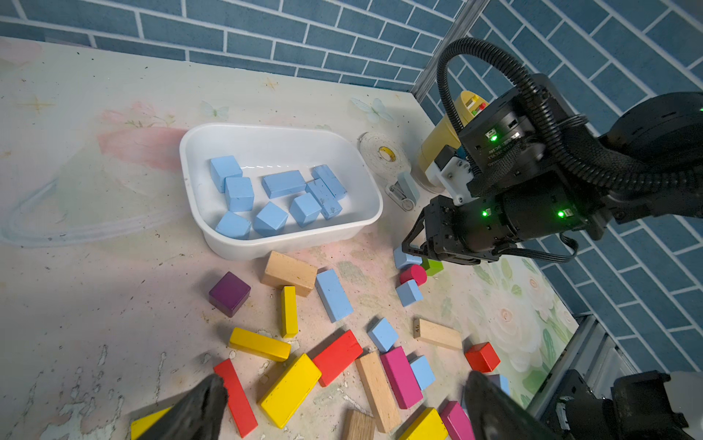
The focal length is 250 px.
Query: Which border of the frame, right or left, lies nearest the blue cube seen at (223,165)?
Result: left
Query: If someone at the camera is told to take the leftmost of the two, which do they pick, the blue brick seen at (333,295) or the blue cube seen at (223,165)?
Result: the blue cube
